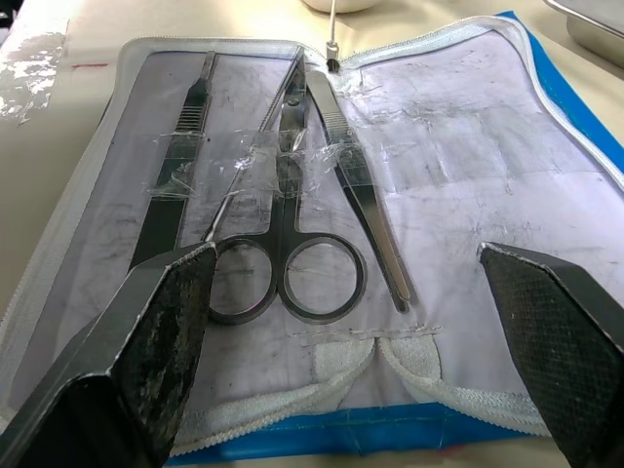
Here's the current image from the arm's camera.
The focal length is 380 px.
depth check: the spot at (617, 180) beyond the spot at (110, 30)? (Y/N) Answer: N.
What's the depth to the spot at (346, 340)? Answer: 9.0 centimeters.
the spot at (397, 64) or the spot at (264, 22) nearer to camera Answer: The spot at (397, 64).
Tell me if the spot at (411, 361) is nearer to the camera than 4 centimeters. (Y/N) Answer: N.
